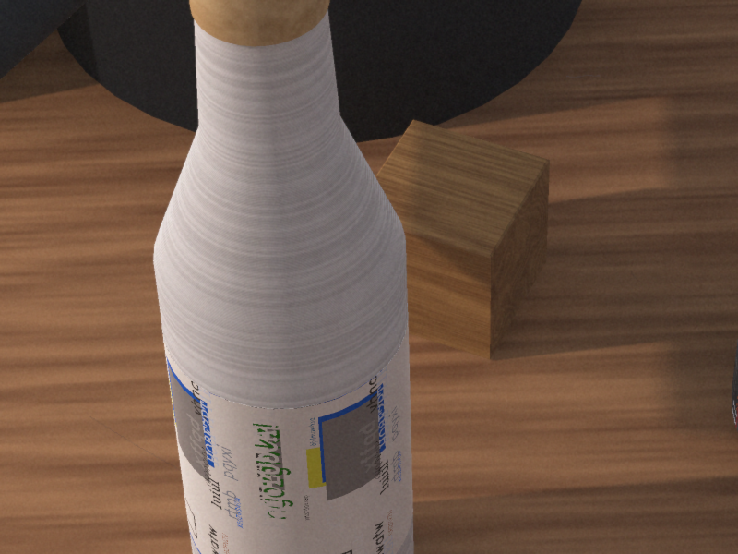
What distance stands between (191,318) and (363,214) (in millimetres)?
47

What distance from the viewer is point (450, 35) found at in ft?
2.546

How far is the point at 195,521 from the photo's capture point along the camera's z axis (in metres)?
0.622

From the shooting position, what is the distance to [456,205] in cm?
71.1

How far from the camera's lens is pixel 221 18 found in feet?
1.648

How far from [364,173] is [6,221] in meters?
0.253

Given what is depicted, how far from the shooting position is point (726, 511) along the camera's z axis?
0.687 metres

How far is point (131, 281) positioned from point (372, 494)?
0.180m

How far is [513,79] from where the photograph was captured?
0.812 m

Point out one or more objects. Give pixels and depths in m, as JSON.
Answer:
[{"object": "block", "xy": [467, 233], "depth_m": 0.703}]

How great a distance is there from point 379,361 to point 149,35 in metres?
0.242

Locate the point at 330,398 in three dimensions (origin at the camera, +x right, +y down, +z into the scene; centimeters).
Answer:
(-0.9, 2.9, 56.7)

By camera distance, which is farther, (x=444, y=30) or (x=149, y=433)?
(x=444, y=30)

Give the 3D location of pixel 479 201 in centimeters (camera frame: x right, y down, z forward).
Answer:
(3.3, -2.2, 71.2)

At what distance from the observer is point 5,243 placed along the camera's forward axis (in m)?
0.770

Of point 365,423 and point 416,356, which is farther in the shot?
point 416,356

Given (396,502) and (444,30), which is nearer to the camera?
(396,502)

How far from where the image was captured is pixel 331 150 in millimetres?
537
